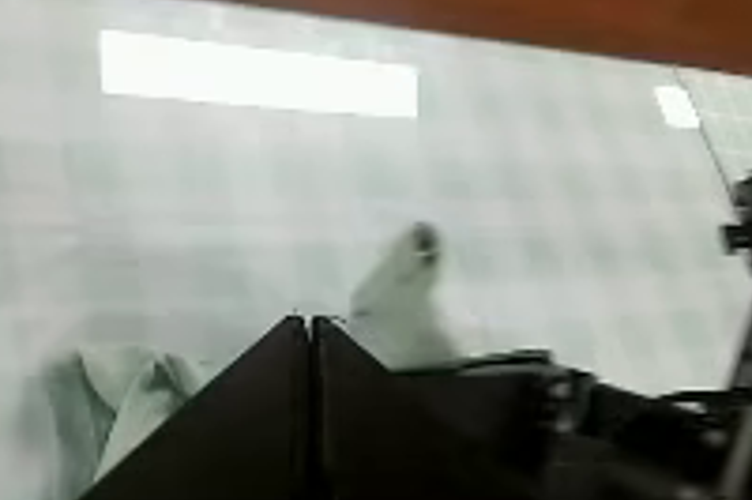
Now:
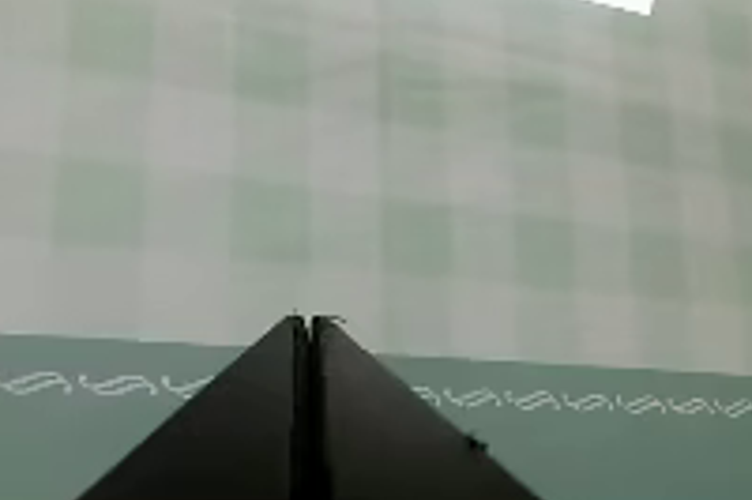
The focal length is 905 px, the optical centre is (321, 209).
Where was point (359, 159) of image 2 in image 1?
[67, 348]
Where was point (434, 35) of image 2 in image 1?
[120, 232]
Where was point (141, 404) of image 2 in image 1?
out of view
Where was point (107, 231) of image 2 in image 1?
out of view
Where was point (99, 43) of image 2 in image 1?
out of view
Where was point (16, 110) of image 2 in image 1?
out of view
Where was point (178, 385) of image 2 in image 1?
out of view
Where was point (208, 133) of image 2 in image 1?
out of view
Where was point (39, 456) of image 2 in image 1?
out of view
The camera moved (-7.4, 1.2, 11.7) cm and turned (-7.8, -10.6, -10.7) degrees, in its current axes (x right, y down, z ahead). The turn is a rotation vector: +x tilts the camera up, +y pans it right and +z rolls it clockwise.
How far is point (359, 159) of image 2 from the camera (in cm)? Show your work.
Match in image 1: (67, 348)
Lens distortion: small
With the camera's turn undone = (67, 348) rotated by (7.8, 10.6, 10.7) degrees = (232, 189)
Shift in x = 232 − 359 = -127 px
Pixels from centre = 232 − 321 = -89 px
Depth = (focal length × move right − pixels from centre × move ahead) ÷ shift = (905 × (-7.4) − (-89) × 11.7) ÷ (-127) = (-6697 − (-1041.3)) ÷ (-127) = -5655.7 ÷ (-127) = 44.5 cm
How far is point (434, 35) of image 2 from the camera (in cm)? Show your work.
Match in image 1: (120, 232)
Lens distortion: small
With the camera's turn undone = (120, 232) rotated by (7.8, 10.6, 10.7) degrees = (300, 88)
Shift in x = 300 − 434 = -134 px
Pixels from centre = 300 − 321 = -21 px
Depth = (focal length × move right − pixels from centre × move ahead) ÷ shift = (905 × (-7.4) − (-21) × 11.7) ÷ (-134) = (-6697 − (-245.7)) ÷ (-134) = -6451.3 ÷ (-134) = 48.1 cm
